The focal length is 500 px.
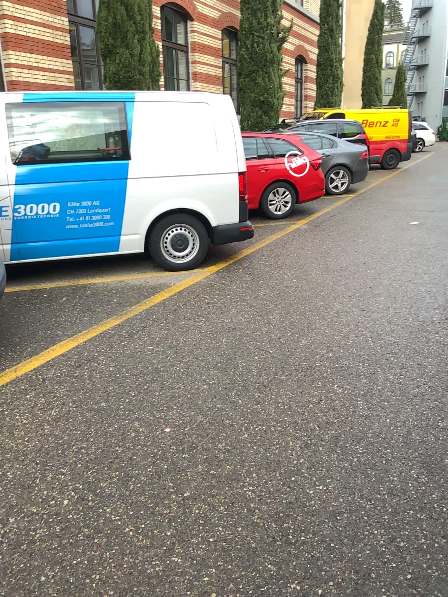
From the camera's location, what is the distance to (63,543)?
1935 millimetres

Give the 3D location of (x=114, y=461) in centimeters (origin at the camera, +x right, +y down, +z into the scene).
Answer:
(-52, 82, 239)

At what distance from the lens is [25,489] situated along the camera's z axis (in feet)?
7.31

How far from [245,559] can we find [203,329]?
7.33ft

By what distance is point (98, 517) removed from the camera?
2.05m

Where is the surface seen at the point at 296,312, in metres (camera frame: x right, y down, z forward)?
(0.63, 0.18, 4.26)

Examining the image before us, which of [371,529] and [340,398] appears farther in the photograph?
[340,398]

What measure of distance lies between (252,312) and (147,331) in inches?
36.6

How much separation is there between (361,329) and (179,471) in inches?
83.0

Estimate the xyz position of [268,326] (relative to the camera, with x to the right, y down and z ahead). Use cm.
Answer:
(36, 28, 398)

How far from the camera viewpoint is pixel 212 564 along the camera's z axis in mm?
1824

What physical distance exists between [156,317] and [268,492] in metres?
2.28

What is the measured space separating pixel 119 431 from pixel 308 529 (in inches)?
44.4

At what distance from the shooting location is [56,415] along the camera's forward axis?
2.80 metres

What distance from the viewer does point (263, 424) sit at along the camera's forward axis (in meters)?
2.68

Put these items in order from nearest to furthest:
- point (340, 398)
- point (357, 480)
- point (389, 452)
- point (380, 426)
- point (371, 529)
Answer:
point (371, 529) < point (357, 480) < point (389, 452) < point (380, 426) < point (340, 398)

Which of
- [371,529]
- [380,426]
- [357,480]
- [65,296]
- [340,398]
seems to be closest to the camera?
[371,529]

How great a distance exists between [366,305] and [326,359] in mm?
1131

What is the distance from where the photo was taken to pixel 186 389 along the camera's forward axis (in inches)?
120

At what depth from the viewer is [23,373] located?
3285 millimetres

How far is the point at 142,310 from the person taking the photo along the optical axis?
4.38 metres

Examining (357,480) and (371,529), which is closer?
(371,529)

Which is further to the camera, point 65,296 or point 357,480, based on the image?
point 65,296
